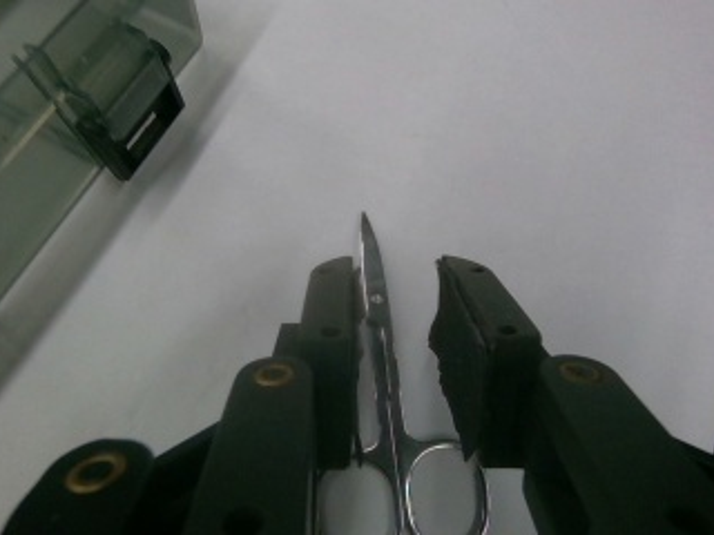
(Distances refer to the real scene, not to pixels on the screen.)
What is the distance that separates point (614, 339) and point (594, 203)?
1.61 inches

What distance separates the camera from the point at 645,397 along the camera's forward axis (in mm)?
122

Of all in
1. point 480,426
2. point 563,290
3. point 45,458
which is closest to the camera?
point 480,426

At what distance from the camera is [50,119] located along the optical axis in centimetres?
9.7

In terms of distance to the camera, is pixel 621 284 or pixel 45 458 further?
pixel 621 284

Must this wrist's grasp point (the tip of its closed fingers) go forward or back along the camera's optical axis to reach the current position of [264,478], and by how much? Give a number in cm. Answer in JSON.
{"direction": "back", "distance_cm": 6.8}

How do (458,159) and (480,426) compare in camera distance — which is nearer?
(480,426)

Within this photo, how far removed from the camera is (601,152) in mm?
151

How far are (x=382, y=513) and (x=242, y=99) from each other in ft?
0.383

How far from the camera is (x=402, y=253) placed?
0.440ft

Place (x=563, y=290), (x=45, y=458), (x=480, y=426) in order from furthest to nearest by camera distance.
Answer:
(x=563, y=290) > (x=45, y=458) > (x=480, y=426)

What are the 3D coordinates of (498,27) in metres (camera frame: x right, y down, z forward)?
(0.047, -0.079, 0.160)

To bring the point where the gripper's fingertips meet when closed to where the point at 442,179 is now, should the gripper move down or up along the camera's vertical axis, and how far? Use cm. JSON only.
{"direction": "up", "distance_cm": 3.3}

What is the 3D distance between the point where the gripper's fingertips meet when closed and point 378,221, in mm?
30

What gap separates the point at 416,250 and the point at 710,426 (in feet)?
0.282

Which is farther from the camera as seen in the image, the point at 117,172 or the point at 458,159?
the point at 458,159

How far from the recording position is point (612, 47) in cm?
16.4

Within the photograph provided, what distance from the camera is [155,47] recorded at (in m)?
0.111

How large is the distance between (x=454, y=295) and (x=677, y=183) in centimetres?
10.8

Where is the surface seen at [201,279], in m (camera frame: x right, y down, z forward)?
(-0.040, 0.003, 0.125)

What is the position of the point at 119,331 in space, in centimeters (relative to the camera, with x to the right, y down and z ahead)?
(-5.9, 1.6, 11.9)

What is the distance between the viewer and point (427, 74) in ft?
0.497

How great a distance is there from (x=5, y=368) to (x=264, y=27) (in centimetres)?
11.8

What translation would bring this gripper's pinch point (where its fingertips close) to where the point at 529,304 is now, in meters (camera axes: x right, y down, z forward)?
(0.037, 0.002, 0.013)

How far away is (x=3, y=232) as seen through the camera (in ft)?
0.335

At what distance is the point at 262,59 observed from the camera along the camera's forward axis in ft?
0.477

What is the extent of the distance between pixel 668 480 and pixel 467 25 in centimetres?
14.8
